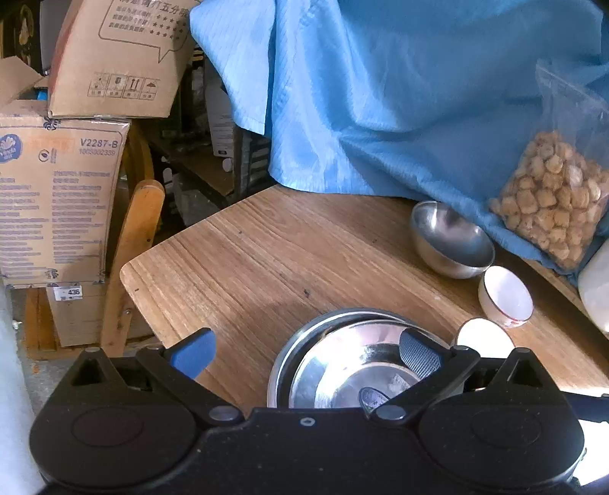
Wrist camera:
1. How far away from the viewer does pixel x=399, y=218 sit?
The z-distance from the camera to pixel x=399, y=218 is 16.3 inches.
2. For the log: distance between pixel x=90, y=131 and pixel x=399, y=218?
Taking depth into account, pixel x=90, y=131 and pixel x=399, y=218 are 17.8 inches apart.
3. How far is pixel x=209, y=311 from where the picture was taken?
In camera coordinates, pixel x=209, y=311 has a depth of 10.1 inches.
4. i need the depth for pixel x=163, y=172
Measured from the camera, pixel x=163, y=172 is 29.9 inches away.
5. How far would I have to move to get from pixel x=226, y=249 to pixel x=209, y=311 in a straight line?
Taking depth into account, pixel x=226, y=249 and pixel x=209, y=311 are 3.3 inches apart.
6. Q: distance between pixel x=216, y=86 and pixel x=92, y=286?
Taking depth into account, pixel x=216, y=86 and pixel x=92, y=286 are 16.4 inches apart.
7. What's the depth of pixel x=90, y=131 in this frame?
Pixel x=90, y=131 is at a depth of 9.8 inches.
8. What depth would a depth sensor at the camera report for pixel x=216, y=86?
The camera sees pixel x=216, y=86 at a depth of 16.7 inches.
